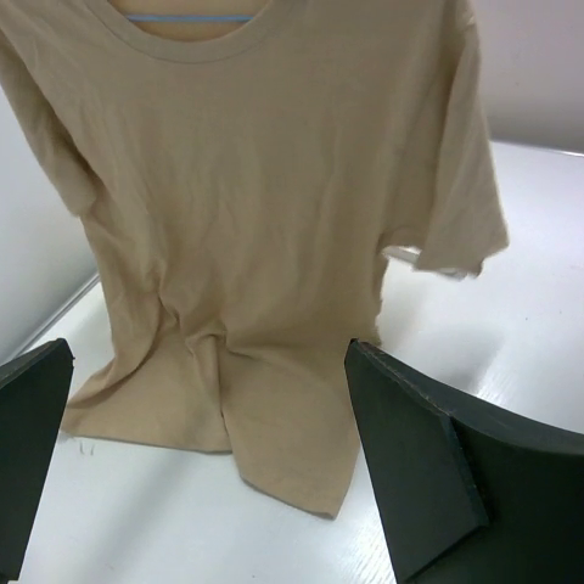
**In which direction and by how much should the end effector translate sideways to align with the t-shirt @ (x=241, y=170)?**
Right by 2.1 centimetres.

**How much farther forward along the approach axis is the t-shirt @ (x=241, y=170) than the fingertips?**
Approximately 29.7 centimetres.

